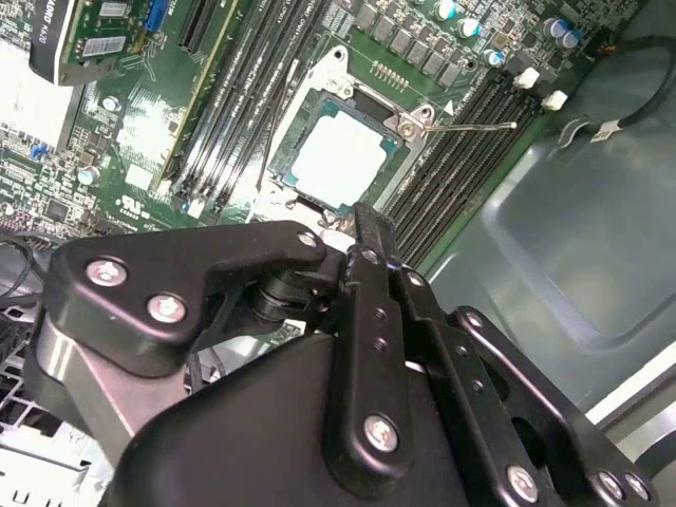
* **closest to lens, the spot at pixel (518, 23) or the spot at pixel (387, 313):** spot at pixel (387, 313)
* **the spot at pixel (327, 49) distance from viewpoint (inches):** 8.4
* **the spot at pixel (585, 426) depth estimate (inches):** 3.8
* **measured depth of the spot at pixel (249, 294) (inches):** 4.3
